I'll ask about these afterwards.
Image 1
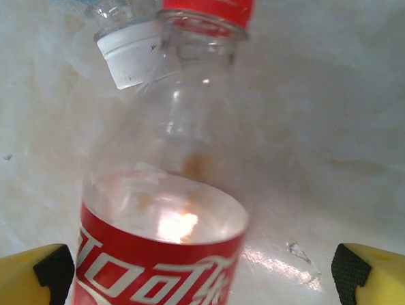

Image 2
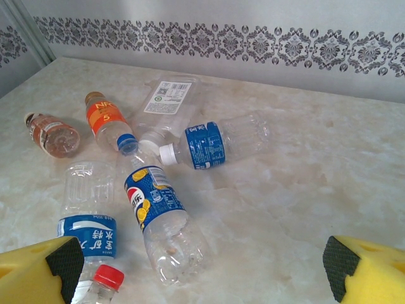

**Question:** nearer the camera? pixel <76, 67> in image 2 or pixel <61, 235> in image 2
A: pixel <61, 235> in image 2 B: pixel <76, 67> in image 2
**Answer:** A: pixel <61, 235> in image 2

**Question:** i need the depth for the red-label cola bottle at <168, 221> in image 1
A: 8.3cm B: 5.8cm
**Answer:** A: 8.3cm

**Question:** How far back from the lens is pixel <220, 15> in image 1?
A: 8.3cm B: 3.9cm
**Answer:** A: 8.3cm

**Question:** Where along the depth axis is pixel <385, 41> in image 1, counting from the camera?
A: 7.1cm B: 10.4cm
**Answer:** B: 10.4cm

